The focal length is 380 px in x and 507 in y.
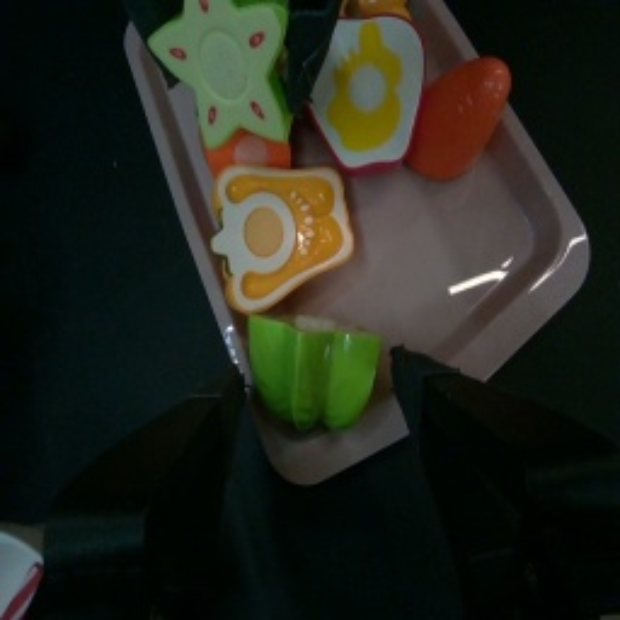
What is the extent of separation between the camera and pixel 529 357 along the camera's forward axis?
0.16 meters

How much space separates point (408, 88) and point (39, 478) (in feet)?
0.71

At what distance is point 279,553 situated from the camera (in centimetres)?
15.9

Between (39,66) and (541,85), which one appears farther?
(39,66)

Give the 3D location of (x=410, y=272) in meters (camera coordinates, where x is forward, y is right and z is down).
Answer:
(0.173, 0.045, -0.014)

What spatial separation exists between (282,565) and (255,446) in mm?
38

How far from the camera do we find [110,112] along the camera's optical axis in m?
0.21

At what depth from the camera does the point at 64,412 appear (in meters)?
0.18

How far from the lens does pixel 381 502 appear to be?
15.8cm

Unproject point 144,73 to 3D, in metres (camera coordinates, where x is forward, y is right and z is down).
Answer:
(0.193, -0.086, -0.092)

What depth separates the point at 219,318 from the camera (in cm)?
16.3

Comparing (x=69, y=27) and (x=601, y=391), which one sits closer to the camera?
(x=601, y=391)

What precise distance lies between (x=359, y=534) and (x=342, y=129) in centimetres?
12.8

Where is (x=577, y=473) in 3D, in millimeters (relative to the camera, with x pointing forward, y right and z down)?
(72, 51, 23)

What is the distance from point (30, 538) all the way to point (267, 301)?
0.320 ft

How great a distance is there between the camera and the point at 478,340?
0.16m

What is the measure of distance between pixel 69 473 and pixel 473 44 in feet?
0.83

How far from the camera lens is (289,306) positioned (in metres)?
0.18

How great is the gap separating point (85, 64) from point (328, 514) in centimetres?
23.0

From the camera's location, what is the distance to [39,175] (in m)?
0.21

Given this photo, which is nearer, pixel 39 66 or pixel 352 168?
pixel 352 168
